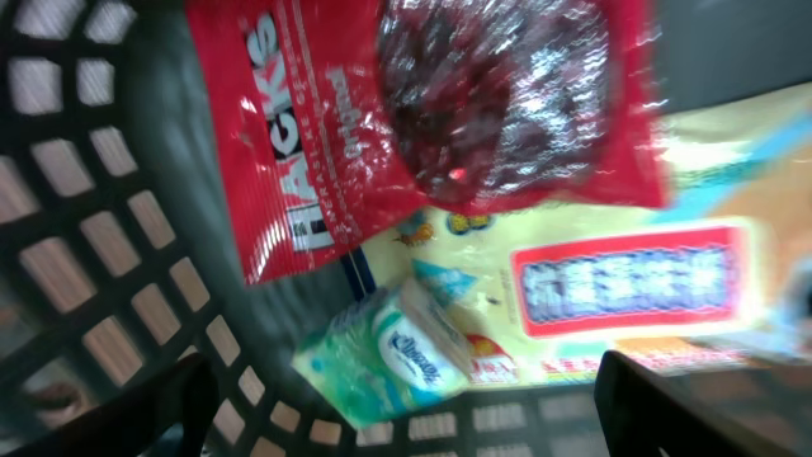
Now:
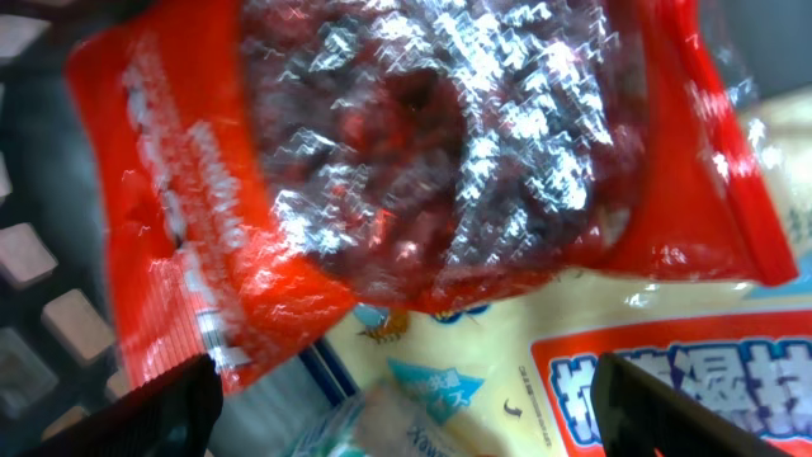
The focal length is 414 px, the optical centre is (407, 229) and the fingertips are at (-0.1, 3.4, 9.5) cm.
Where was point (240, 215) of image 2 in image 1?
[358, 135]
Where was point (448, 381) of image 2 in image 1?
[451, 277]
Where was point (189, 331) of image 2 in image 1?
[281, 222]
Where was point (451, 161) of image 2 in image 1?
[496, 122]
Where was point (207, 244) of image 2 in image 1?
[321, 154]
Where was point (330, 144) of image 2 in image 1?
[424, 98]
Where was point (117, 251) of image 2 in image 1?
[226, 157]
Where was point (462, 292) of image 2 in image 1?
[492, 202]
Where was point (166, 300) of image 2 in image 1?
[266, 197]
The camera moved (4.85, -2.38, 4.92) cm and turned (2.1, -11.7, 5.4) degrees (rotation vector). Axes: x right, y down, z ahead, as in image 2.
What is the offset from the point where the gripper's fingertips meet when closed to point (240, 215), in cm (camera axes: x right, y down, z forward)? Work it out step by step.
In image 1: (358, 135)
Lens distortion: small
Without the rotation = (358, 135) rotated by (-2.1, 11.7, -5.4) degrees = (435, 152)
Shift in x = 435 − 240 = 195 px
Pixels from centre = 435 − 407 = 28 px
Depth = (focal length × move right − pixels from centre × move ahead) ÷ shift = (414 × 4.85 − 28 × 4.92) ÷ 195 = (2007.9 − 137.76) ÷ 195 = 1870.14 ÷ 195 = 9.6 cm
Right of the camera = (x − centre x) × depth ÷ focal length = (240 − 407) × 9.6 ÷ 414 = -3.9 cm
Down from the camera = (y − centre y) × depth ÷ focal length = (215 − 229) × 9.6 ÷ 414 = -0.3 cm
Offset = (right, down, depth) − fingertips = (-3.9, -0.3, 9.6) − (-0.1, 3.4, 9.5) = (-3.8, -3.7, 0.1) cm
Between the fingers? no
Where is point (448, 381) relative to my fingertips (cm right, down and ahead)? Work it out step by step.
In image 1: (451, 277)
Lens distortion: small
Without the rotation = (451, 277) rotated by (-2.1, 11.7, -5.4) degrees = (545, 286)
Shift in x = 545 − 448 = 97 px
Pixels from centre = 545 − 407 = 138 px
Depth = (focal length × move right − pixels from centre × move ahead) ÷ shift = (414 × 4.85 − 138 × 4.92) ÷ 97 = (2007.9 − 678.96) ÷ 97 = 1328.94 ÷ 97 = 13.7 cm
Right of the camera = (x − centre x) × depth ÷ focal length = (448 − 407) × 13.7 ÷ 414 = 1.4 cm
Down from the camera = (y − centre y) × depth ÷ focal length = (381 − 229) × 13.7 ÷ 414 = 5.0 cm
Offset = (right, down, depth) − fingertips = (1.4, 5.0, 13.7) − (-0.1, 3.4, 9.5) = (1.5, 1.6, 4.2) cm
Between the fingers? no
